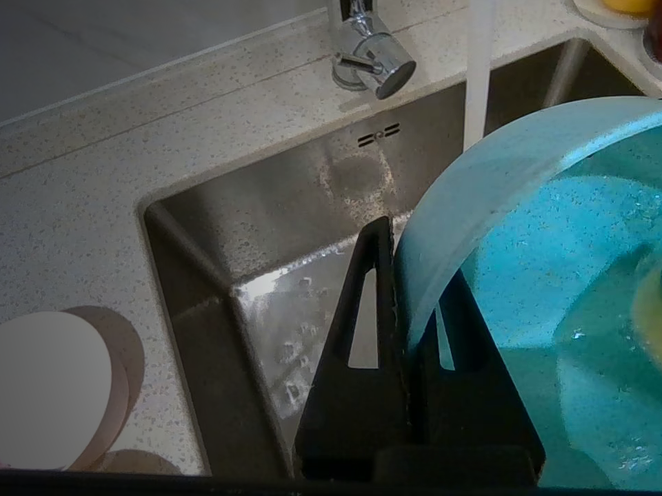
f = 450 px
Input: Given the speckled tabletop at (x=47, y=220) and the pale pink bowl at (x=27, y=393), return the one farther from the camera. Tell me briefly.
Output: The speckled tabletop lies farther out.
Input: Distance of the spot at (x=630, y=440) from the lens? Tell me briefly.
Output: That's 14.4 centimeters.
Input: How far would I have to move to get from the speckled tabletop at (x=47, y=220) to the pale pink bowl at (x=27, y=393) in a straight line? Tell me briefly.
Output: It comes to 17.0 centimeters.
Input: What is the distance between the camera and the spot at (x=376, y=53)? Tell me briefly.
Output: It's about 41.1 centimeters away.
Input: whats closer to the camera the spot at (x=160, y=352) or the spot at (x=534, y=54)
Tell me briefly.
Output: The spot at (x=160, y=352) sits closer.
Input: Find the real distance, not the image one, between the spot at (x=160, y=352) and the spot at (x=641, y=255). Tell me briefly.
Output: My estimate is 34.4 centimeters.
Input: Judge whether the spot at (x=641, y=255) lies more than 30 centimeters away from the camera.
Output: no
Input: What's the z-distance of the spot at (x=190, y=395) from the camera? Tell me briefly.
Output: Roughly 35.6 centimeters from the viewpoint.
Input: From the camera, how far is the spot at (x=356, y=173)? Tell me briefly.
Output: 53.4 centimeters from the camera.
